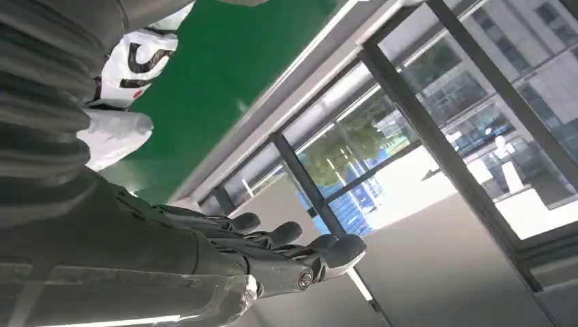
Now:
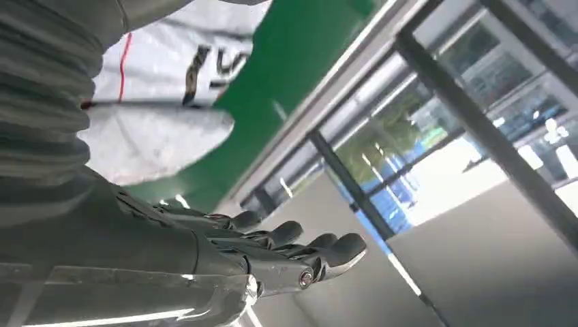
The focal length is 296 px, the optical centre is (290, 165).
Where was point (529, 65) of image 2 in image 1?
[484, 85]
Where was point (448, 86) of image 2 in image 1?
[409, 99]
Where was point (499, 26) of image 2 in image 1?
[459, 46]
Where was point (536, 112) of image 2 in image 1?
[489, 128]
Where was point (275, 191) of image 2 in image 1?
[236, 191]
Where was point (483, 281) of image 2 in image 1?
[432, 287]
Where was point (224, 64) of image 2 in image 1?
[139, 61]
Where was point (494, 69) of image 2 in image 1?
[452, 86]
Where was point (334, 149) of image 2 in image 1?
[297, 152]
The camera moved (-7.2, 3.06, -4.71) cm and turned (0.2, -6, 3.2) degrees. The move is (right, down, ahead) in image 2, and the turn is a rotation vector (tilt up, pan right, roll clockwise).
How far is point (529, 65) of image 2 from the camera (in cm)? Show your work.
Match in image 1: (484, 85)
Lens distortion: small
Without the rotation = (484, 85) rotated by (-0.2, 6, -3.2) degrees = (526, 67)
Shift in x = 526 − 529 = -3 px, too small to triangulate
Estimated depth ≈ 221.4 cm
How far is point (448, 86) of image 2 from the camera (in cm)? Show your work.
Match in image 1: (409, 99)
Lens distortion: small
Without the rotation = (409, 99) rotated by (-0.2, 6, -3.2) degrees = (442, 89)
Shift in x = 442 − 448 = -6 px, too small to triangulate
Estimated depth ≈ 251.5 cm
